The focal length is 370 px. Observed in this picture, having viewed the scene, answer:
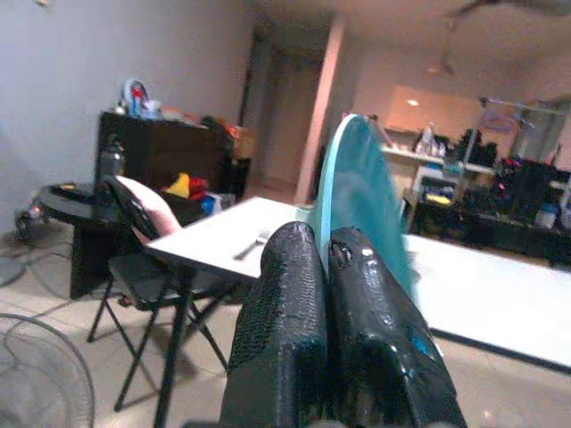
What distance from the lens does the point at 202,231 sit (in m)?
0.848

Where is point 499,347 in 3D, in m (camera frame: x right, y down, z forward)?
(0.367, 0.234, 0.629)

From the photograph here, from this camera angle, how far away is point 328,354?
0.063m

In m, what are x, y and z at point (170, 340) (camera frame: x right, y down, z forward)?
(-0.281, 0.301, 0.857)

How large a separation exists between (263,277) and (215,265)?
0.644 m

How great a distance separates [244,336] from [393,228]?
6.45 inches

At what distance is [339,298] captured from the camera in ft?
0.221

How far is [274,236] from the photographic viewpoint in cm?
8.6

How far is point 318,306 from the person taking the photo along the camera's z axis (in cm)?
6.6

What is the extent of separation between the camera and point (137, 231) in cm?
110.5

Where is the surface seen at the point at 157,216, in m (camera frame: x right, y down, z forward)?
(-0.395, 0.008, 1.085)

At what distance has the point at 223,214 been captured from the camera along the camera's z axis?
99.0cm

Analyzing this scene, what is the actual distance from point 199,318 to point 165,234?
0.281 m

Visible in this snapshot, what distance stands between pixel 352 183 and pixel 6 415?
129.5 centimetres

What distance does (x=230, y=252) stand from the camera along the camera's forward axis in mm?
763

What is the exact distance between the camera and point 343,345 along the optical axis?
6.2cm

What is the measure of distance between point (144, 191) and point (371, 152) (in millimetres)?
1076

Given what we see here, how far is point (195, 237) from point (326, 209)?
0.749m
